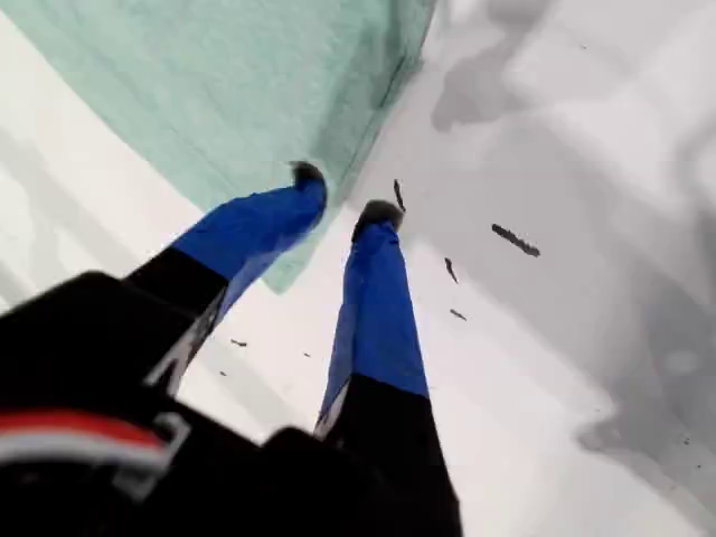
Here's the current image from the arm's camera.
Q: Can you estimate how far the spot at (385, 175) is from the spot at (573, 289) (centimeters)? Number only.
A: 9
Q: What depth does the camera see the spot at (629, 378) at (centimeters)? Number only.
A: 20
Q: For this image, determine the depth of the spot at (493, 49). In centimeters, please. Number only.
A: 18
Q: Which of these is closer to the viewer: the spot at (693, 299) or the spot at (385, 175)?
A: spot at (693, 299)
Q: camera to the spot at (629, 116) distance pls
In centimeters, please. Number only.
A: 17
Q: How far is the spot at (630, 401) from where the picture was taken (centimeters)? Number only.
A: 21
